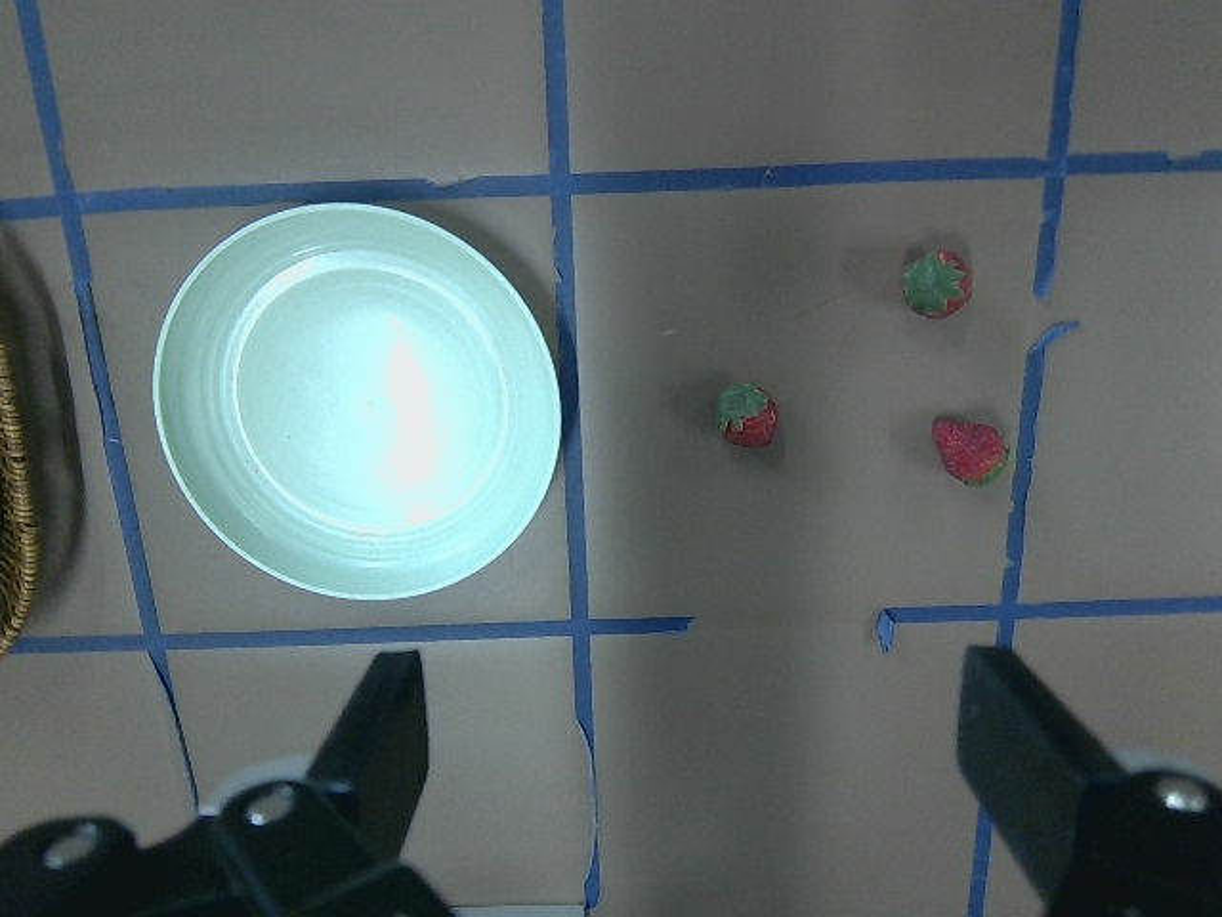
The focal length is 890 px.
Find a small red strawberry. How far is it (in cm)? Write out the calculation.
Location: (974, 449)
Opposite edges: (938, 447), (1007, 460)
Span in the image = √((1007 − 938)² + (460 − 447)²) = 70 px
Physical span ≈ 3.4 cm
Distance = focal length × physical span ÷ span in the image = 890 × 3.4 ÷ 70 = 43.2 cm
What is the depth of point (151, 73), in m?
0.414
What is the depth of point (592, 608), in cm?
49.8
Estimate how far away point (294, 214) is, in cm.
41.0
